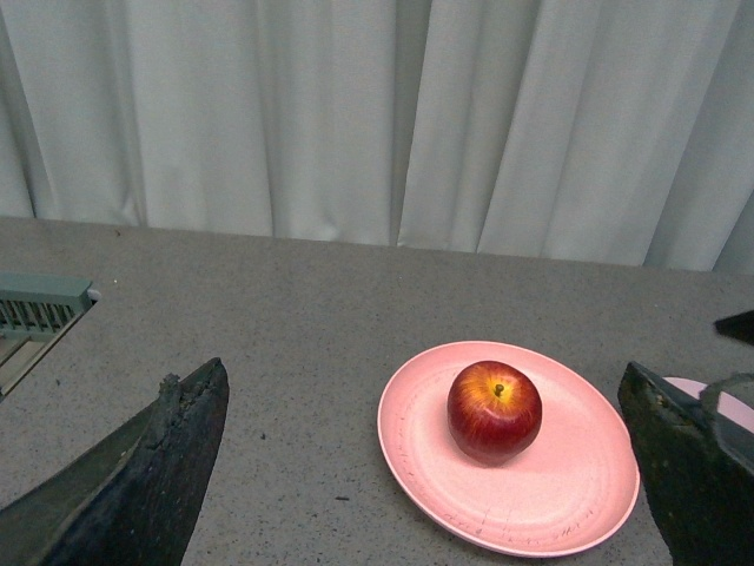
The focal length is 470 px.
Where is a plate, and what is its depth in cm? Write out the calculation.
Location: (518, 501)
Edge pixels: (380, 398), (635, 500)
Span in the image = √((635 − 380)² + (500 − 398)²) = 275 px
Actual span ≈ 22.4 cm
Distance from the camera = focal length × actual span ÷ span in the image = 470 × 22.4 ÷ 275 = 38.3 cm
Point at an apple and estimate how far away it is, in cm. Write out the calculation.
Location: (495, 410)
Edge pixels: (464, 369), (521, 451)
Span in the image = √((521 − 464)² + (451 − 369)²) = 100 px
Actual span ≈ 7.9 cm
Distance from the camera = focal length × actual span ÷ span in the image = 470 × 7.9 ÷ 100 = 37.1 cm
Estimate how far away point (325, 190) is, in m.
0.723
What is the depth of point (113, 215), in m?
0.777
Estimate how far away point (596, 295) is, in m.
0.668
